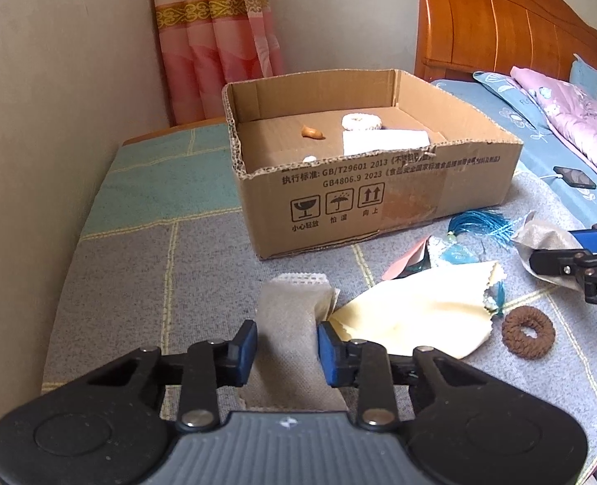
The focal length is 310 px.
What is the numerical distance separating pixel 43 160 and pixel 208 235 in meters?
0.193

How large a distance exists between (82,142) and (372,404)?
0.403m

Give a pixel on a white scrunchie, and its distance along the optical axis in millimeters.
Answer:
[360,123], 345 millimeters

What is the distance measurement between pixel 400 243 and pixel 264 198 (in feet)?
0.396

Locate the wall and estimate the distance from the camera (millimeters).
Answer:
(44, 143), 219 millimeters

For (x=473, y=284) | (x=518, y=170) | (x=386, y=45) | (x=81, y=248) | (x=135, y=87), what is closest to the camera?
(x=473, y=284)

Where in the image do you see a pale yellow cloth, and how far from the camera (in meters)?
[407, 312], 0.182 meters

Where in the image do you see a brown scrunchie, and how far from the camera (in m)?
(529, 331), 0.175 m

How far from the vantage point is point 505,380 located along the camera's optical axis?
0.503 ft

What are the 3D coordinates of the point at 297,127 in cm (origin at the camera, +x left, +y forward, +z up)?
(0.0, 37.0, 14.5)

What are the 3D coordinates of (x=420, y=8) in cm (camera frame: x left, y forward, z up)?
(-48.5, 86.9, 92.0)

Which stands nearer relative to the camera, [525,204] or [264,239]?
[264,239]

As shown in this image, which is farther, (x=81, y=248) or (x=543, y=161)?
(x=543, y=161)

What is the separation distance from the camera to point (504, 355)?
0.165 m

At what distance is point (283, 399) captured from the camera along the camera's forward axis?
119 mm

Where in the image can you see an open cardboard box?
(374, 193)

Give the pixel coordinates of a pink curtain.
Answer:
(213,48)

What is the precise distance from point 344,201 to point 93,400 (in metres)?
0.188

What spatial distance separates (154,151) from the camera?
376 millimetres

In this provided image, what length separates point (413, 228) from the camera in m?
0.252

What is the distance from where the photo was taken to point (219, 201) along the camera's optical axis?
0.943 ft

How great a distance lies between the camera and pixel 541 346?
0.504ft

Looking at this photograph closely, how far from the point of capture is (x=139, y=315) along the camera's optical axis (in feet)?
0.657
